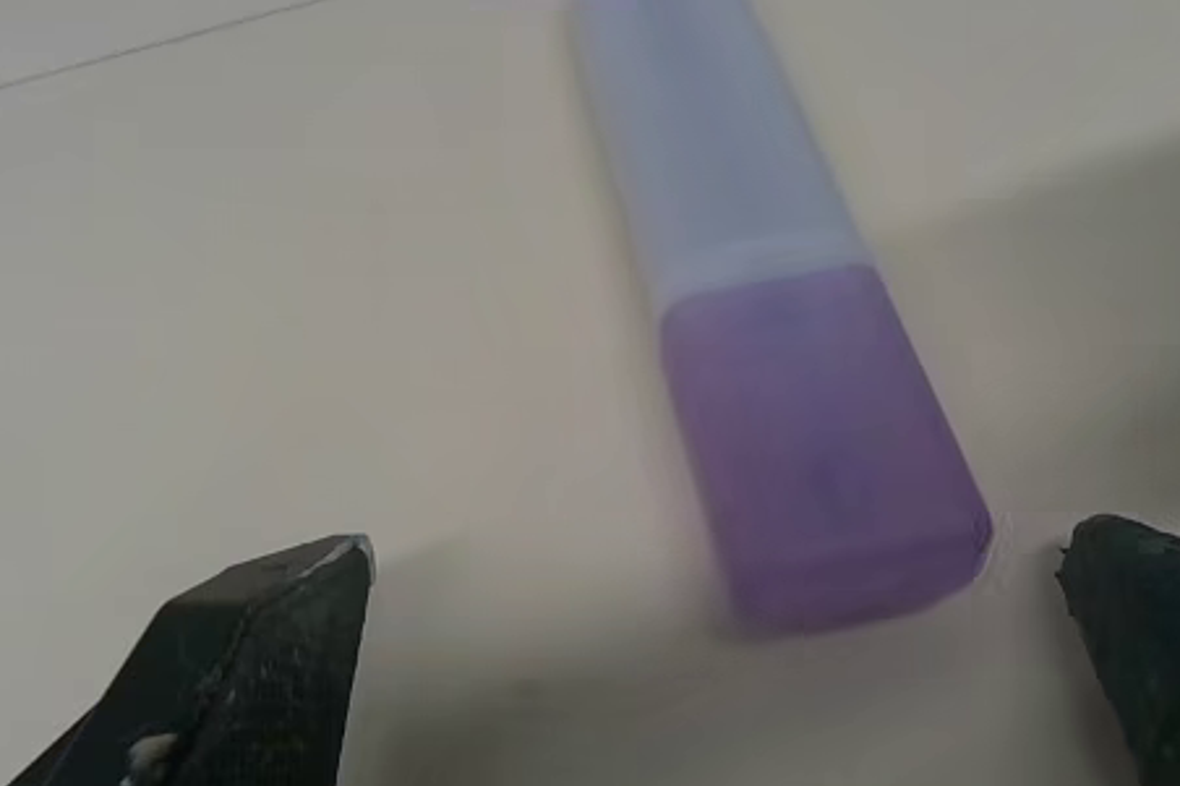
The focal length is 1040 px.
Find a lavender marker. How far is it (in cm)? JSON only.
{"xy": [841, 502], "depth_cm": 10.0}
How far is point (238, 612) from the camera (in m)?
0.074
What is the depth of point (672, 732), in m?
0.107
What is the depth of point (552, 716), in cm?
10.8
